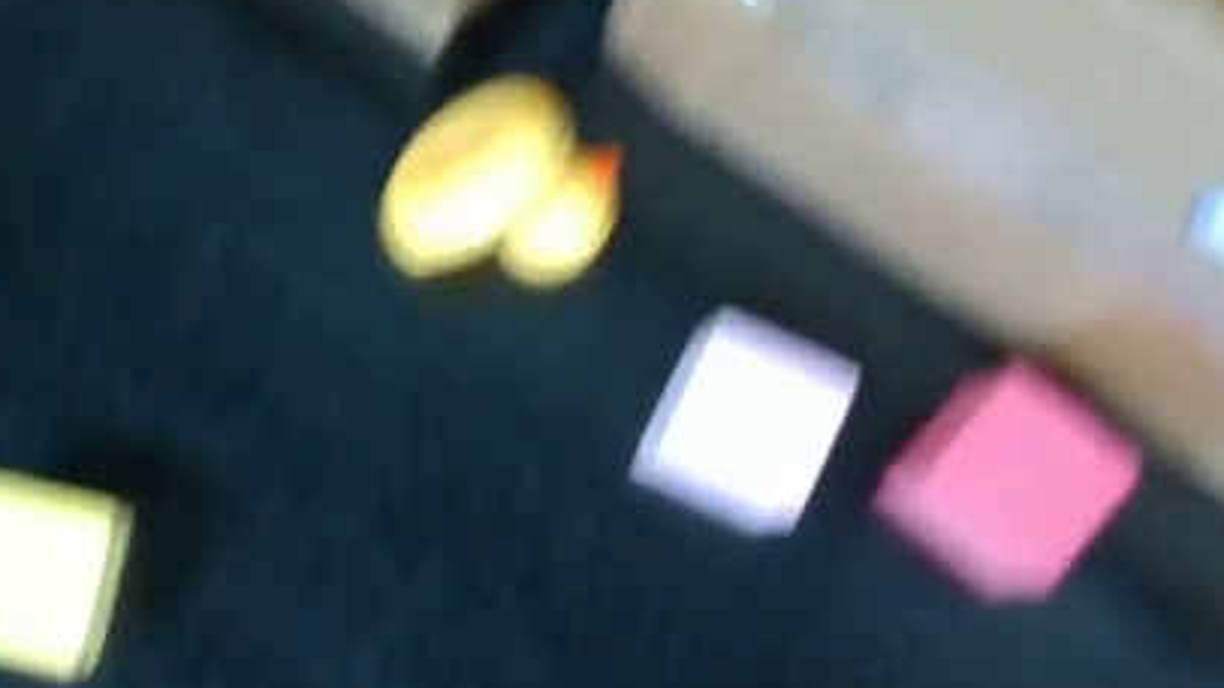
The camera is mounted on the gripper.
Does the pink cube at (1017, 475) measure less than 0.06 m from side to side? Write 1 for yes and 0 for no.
1
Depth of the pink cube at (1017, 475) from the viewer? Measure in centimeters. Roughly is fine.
roughly 43 cm
